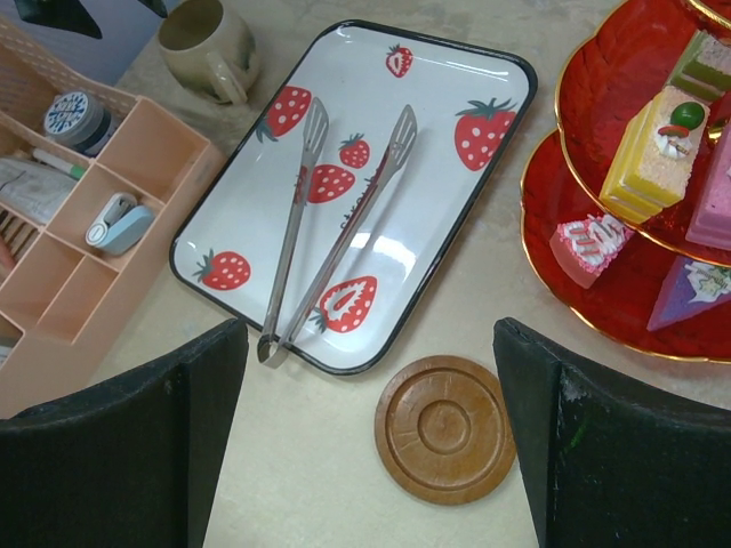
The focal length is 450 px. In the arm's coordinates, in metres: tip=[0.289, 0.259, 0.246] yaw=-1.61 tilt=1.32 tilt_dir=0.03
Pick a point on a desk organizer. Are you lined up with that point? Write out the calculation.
Desk organizer: at (70, 297)
Where the gripper would land if lowered straight down: (450, 413)
Error right in the picture ≈ -0.353 m
Error up in the picture ≈ 0.115 m
Picture right, in the arm's axes = (cos(yaw), sin(yaw)) = (cos(-1.61), sin(-1.61)) = (-0.039, -0.999)
Picture up, in the arm's axes = (-sin(yaw), cos(yaw)) = (0.999, -0.039)
Move = error right × picture right + error up × picture up = -0.353 × (-0.039, -0.999) + 0.115 × (0.999, -0.039) = (0.129, 0.348) m
Goal = tip + move = (0.289, 0.259) + (0.129, 0.348) = (0.418, 0.607) m
Distance to move = √(0.129² + 0.348²) = 0.371 m
Lined up (within 0.02 m)? 0.371 ≥ 0.02, so no
